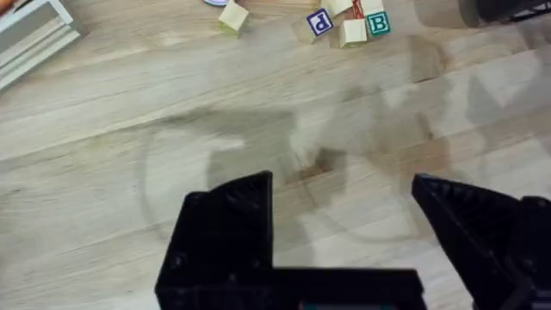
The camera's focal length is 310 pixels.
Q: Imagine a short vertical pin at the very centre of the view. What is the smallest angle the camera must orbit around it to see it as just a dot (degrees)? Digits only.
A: 7
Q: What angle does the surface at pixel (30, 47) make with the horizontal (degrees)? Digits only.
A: 1
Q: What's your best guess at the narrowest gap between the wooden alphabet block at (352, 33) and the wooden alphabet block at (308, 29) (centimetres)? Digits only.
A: 1.3
